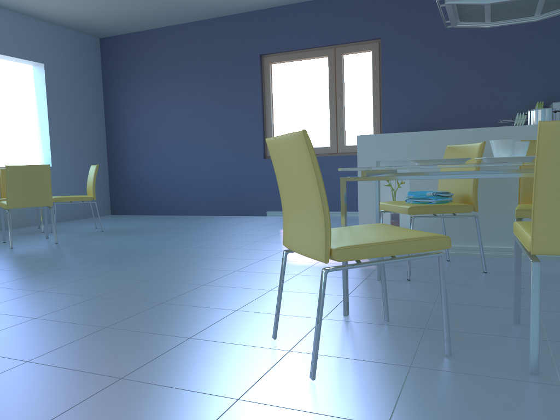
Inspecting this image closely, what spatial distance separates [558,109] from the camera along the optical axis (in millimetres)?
4374

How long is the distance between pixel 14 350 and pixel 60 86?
5.34 meters

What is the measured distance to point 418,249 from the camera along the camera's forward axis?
143cm

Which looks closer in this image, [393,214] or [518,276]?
[518,276]

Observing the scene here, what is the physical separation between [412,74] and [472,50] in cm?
63

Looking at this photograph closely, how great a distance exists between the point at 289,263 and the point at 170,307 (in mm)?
1047

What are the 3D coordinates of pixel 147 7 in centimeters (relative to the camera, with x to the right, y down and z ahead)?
(-153, -234, 561)

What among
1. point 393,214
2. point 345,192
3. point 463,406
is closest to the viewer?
point 463,406

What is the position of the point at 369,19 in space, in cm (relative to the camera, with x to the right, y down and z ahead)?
(98, -209, 533)

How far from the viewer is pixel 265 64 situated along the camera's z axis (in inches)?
233

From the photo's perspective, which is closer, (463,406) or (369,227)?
(463,406)

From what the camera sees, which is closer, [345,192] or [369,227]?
[369,227]

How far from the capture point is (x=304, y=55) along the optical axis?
5.71 metres

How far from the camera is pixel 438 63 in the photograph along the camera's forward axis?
5091 mm

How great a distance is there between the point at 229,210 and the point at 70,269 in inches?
128

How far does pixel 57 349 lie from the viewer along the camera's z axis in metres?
1.68

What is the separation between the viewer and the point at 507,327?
68.6 inches

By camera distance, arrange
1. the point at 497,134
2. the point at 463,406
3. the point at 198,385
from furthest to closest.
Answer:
the point at 497,134 > the point at 198,385 > the point at 463,406

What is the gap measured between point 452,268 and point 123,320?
1.79 m

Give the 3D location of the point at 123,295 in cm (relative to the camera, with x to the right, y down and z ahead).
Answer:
(-77, 42, 240)

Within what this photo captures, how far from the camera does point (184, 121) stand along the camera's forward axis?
21.0 ft

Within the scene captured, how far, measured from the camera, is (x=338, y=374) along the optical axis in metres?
1.40

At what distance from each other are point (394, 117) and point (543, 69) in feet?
4.85
